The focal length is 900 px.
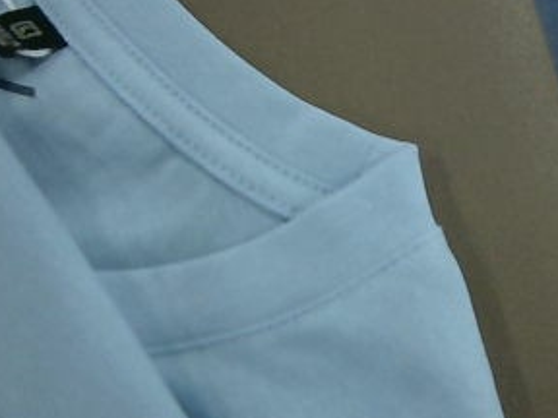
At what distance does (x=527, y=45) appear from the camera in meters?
0.191

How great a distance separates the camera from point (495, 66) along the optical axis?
19.1 centimetres

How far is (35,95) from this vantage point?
0.212 metres

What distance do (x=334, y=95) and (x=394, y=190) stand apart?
0.094 feet

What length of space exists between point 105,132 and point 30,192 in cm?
2.1

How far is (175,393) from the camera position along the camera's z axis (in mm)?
183

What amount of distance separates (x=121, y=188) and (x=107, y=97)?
23 mm

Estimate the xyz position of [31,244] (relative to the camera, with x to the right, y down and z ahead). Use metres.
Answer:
(-0.049, 0.007, 0.190)

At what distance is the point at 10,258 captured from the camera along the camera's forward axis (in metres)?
0.190

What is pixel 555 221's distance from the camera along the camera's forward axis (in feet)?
0.582

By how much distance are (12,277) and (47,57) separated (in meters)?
0.055

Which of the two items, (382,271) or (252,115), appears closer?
(382,271)

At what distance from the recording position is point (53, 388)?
0.588 feet

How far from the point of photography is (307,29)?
0.670ft

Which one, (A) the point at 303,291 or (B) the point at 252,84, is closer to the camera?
(A) the point at 303,291

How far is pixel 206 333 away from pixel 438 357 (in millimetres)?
47

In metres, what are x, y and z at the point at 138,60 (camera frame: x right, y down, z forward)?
(-0.032, -0.034, 0.210)

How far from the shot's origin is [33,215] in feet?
0.632

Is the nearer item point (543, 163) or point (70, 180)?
point (543, 163)

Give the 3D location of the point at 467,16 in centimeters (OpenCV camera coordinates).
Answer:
(4.2, -4.4, 19.7)
